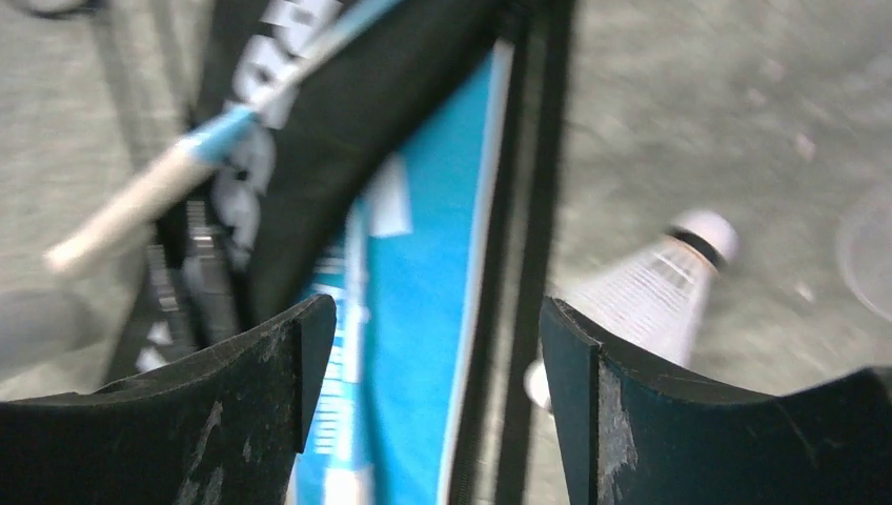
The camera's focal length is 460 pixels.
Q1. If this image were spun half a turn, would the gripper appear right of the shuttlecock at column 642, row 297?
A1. yes

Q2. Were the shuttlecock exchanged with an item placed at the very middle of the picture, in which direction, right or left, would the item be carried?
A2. right

